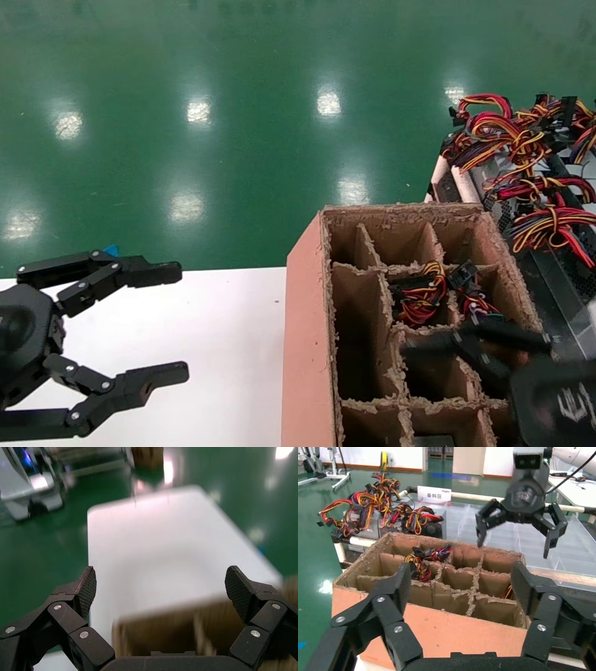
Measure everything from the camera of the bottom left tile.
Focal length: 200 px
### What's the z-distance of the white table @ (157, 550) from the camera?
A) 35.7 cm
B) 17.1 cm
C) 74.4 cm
C

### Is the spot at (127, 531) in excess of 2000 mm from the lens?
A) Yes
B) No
B

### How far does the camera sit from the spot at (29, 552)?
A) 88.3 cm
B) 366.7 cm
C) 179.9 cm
C

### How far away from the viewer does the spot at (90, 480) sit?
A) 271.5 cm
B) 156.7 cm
A

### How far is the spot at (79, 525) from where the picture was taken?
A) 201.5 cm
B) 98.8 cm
A

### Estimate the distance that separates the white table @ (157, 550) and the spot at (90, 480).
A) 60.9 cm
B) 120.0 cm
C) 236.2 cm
C

